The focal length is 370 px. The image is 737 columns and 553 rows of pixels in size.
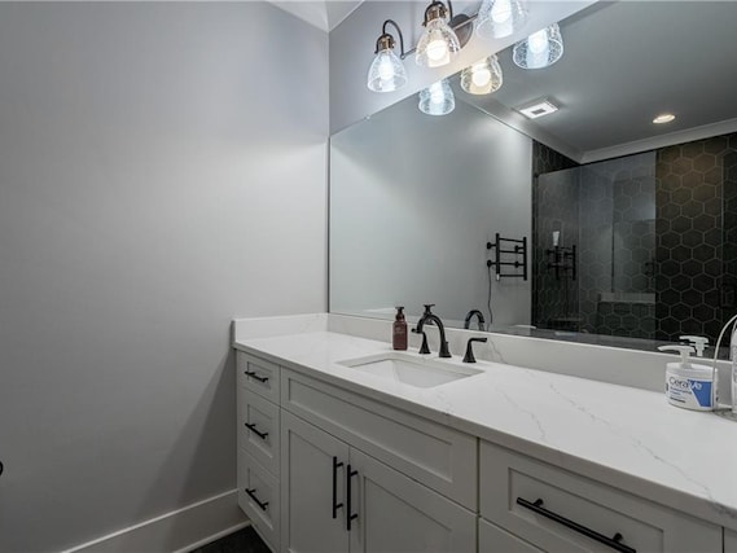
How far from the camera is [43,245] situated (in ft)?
4.19

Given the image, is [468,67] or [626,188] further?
[468,67]

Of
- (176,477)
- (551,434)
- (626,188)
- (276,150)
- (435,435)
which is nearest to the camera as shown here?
(551,434)

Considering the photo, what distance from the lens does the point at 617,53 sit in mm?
1096

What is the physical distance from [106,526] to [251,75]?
6.54 ft

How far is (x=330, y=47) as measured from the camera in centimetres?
208

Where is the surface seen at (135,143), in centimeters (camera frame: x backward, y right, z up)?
(-146, -92, 52)

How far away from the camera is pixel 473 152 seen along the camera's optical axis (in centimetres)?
159

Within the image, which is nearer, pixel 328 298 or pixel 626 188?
pixel 626 188

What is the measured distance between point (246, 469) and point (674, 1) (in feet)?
7.11

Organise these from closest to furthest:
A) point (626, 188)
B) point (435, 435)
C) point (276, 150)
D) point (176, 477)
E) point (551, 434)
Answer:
point (551, 434) < point (435, 435) < point (626, 188) < point (176, 477) < point (276, 150)

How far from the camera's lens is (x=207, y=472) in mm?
1645

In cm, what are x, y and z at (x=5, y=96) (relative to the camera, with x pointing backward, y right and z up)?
(-122, -120, 59)

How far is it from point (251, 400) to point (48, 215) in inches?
39.8

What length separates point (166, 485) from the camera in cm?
154

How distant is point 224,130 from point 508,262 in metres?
1.35

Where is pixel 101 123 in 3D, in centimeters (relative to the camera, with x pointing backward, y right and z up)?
(-139, -100, 57)

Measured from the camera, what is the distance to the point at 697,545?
527 mm

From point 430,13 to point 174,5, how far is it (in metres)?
1.07

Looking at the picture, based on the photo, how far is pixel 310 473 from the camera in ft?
3.99

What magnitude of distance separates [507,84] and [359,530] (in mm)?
1524

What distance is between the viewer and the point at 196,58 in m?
1.62

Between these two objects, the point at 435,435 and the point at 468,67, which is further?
the point at 468,67
